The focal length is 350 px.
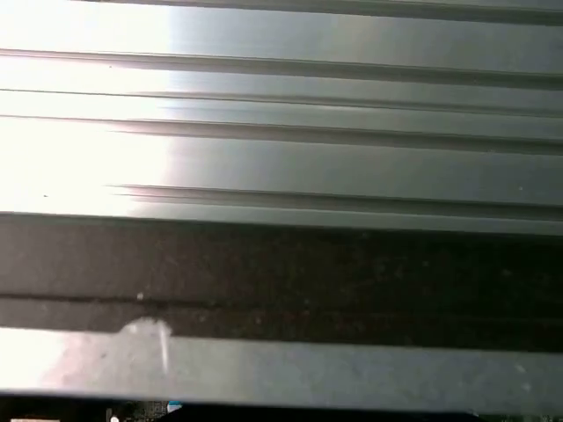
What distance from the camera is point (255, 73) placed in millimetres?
204

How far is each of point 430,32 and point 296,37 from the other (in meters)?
0.080

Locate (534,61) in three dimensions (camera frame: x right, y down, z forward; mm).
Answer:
(149, -91, 203)

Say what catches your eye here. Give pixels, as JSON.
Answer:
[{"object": "dark band", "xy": [281, 265]}]

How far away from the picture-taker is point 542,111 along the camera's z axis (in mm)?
203

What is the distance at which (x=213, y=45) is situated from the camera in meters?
0.201

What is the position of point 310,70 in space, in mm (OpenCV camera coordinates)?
(17, -85, 204)

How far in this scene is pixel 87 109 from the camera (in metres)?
0.202

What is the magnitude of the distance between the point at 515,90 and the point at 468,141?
0.132 feet

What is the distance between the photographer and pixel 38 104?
20.2 centimetres

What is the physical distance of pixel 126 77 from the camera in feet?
0.662

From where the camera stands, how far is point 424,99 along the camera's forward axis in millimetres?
204

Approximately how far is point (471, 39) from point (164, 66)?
0.597ft

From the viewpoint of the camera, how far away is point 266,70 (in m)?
0.204

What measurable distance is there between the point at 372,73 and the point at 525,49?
91 mm
